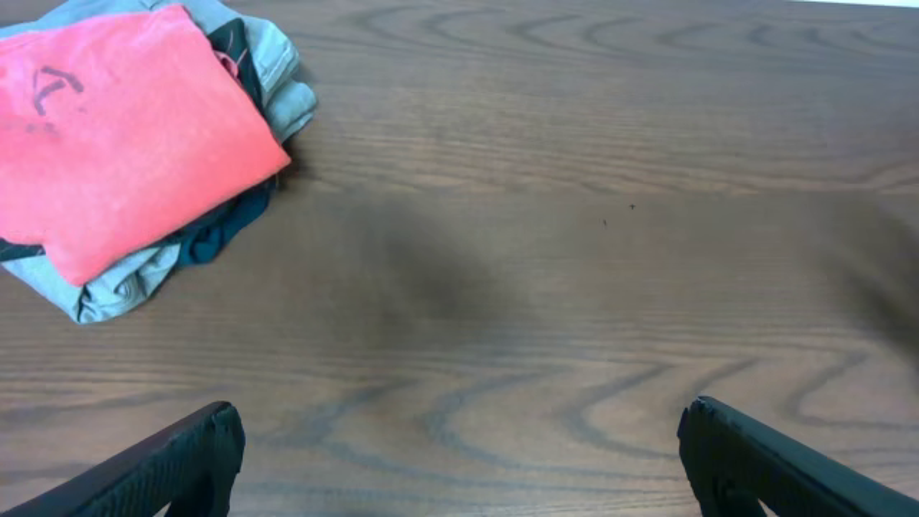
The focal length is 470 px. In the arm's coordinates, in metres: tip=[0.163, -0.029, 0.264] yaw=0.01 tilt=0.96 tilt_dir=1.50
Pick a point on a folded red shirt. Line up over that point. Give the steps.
Folded red shirt: pixel (124, 129)
Going straight down, the gripper lands at: (412, 486)
Gap right in the picture ≈ -0.210 m
Gap up in the picture ≈ 0.207 m
Picture right, in the arm's axes = (cos(yaw), sin(yaw)) = (cos(0.01), sin(0.01)) = (1.000, 0.010)
Picture up, in the arm's axes = (-sin(yaw), cos(yaw)) = (-0.010, 1.000)
Move = gap right × picture right + gap up × picture up = -0.210 × (1.000, 0.010) + 0.207 × (-0.010, 1.000) = (-0.212, 0.205) m
Goal = tip + move = (0.163, -0.029) + (-0.212, 0.205) = (-0.049, 0.176) m
Distance to move = √((-0.212)² + 0.205²) = 0.295 m
Lined up to begin with (within 0.02 m)? 0.295 ≥ 0.02, so no
